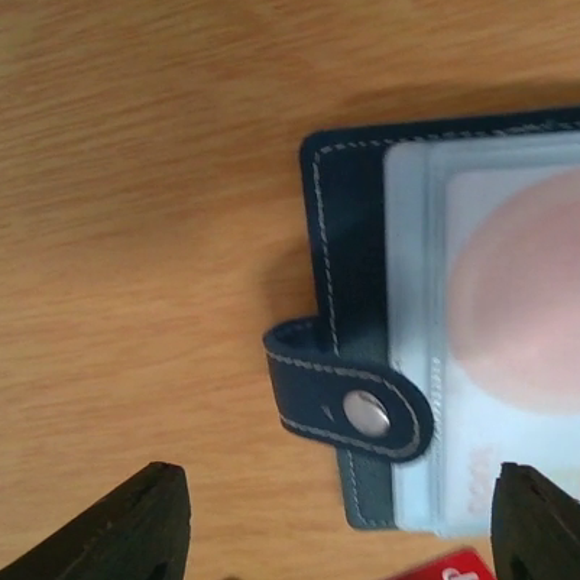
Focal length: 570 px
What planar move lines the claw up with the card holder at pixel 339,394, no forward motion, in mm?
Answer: Left: 0 mm and up: 8 mm
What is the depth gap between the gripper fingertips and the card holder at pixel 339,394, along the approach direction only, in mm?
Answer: 17 mm
